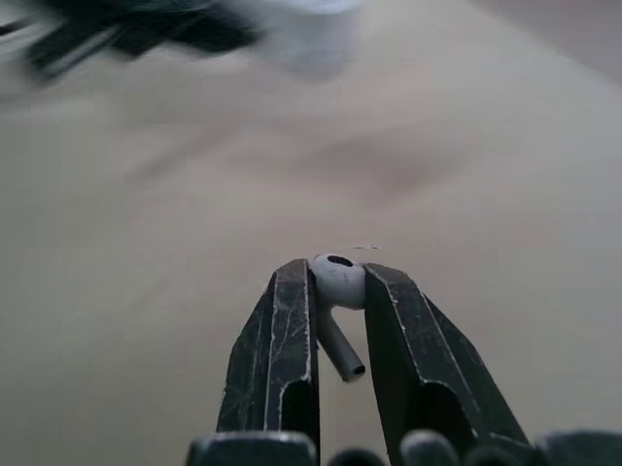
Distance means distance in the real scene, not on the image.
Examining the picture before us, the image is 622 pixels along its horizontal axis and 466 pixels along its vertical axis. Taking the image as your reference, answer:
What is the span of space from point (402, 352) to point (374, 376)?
0.025 meters

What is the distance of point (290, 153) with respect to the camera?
190 mm

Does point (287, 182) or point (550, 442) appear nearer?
point (550, 442)

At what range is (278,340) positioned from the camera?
65 millimetres

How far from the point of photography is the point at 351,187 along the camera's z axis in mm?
176

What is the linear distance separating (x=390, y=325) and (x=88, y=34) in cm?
16.4

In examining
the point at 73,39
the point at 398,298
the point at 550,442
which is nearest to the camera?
the point at 550,442

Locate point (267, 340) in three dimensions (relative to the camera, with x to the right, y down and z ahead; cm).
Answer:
(-0.8, 1.8, 6.5)

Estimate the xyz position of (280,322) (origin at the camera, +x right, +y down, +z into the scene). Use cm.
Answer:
(-0.6, 1.6, 6.9)

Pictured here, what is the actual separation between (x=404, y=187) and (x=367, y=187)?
0.017m

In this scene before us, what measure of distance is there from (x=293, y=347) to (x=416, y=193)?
0.127m

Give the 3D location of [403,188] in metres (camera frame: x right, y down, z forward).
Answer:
(0.042, -0.021, 0.176)

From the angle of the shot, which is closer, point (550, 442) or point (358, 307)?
point (550, 442)

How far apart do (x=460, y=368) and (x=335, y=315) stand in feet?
0.233

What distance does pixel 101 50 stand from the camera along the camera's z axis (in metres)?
0.158

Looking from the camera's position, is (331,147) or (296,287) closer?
(296,287)

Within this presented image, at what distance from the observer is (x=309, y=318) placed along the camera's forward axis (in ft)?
0.228

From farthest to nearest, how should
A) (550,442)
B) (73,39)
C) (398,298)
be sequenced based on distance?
1. (73,39)
2. (398,298)
3. (550,442)

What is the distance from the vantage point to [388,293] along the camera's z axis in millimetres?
76

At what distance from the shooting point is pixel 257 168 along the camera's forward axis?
0.184 meters

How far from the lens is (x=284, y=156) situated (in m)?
0.188

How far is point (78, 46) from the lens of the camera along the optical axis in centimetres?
15.1

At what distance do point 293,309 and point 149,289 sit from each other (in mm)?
93
